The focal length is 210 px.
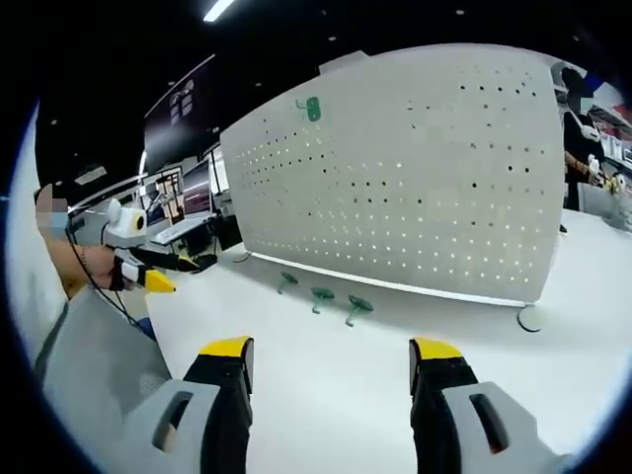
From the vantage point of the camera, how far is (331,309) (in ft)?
1.057

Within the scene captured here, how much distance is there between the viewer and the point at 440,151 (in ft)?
0.718

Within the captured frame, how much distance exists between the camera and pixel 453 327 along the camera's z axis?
0.230 meters

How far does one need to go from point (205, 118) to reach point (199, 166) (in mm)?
270

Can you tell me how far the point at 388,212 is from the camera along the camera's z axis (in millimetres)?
299

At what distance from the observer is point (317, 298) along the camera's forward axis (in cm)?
35.4

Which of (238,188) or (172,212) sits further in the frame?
(172,212)

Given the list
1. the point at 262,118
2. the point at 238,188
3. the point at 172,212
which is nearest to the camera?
the point at 262,118

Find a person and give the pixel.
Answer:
(579,128)

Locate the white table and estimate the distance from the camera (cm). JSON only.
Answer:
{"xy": [336, 394], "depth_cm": 18.1}

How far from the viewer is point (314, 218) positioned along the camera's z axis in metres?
0.390

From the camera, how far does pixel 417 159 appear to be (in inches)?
9.53

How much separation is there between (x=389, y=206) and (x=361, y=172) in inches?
2.59

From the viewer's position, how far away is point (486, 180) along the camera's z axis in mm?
197

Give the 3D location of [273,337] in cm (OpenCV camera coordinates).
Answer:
(-8.0, 13.9, 27.7)

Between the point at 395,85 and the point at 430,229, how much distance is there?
0.208 metres

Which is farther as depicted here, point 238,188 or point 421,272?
point 238,188

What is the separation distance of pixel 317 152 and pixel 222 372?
334 millimetres

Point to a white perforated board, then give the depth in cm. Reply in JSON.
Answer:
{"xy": [426, 178], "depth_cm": 24.6}

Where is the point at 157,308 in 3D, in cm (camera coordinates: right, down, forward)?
(-41.8, 16.1, 36.7)
